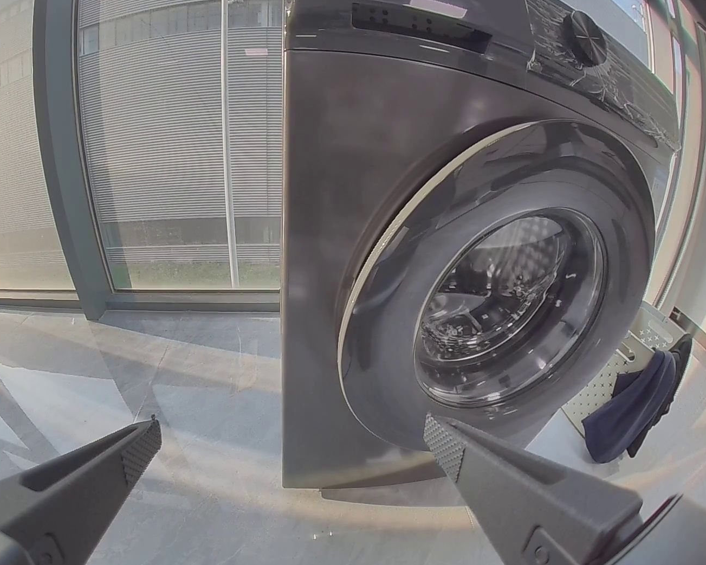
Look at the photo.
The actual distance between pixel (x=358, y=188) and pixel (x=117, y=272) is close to 118.2 cm.
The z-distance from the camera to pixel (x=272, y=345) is 91.7 cm.
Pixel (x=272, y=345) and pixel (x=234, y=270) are 34.4 cm apart.
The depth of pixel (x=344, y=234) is 25.7 cm.
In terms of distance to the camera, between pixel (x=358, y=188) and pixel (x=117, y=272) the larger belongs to pixel (x=117, y=272).
